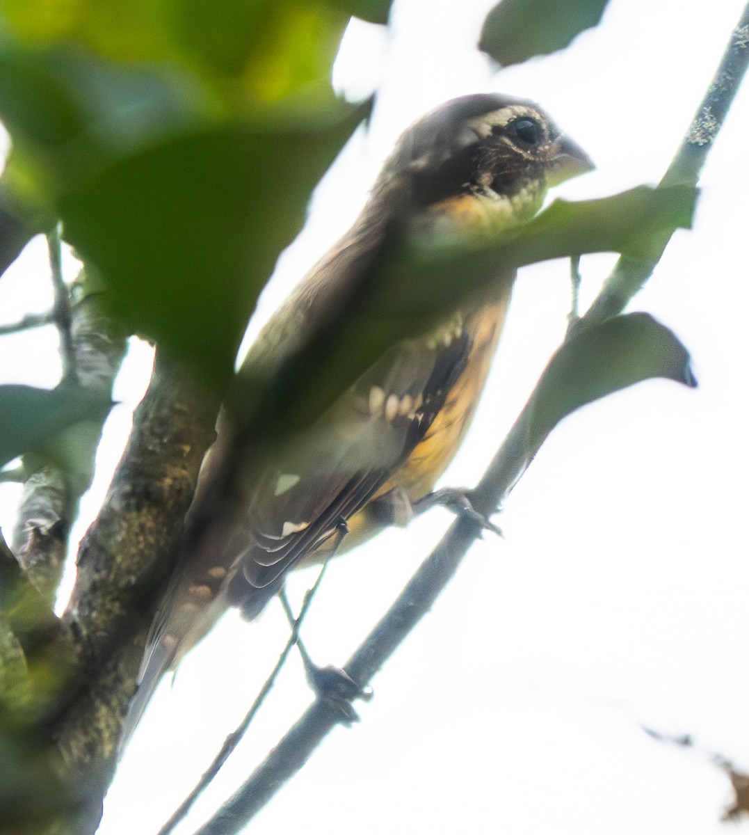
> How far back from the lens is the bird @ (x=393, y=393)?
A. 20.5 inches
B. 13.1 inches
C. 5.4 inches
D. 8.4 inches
B
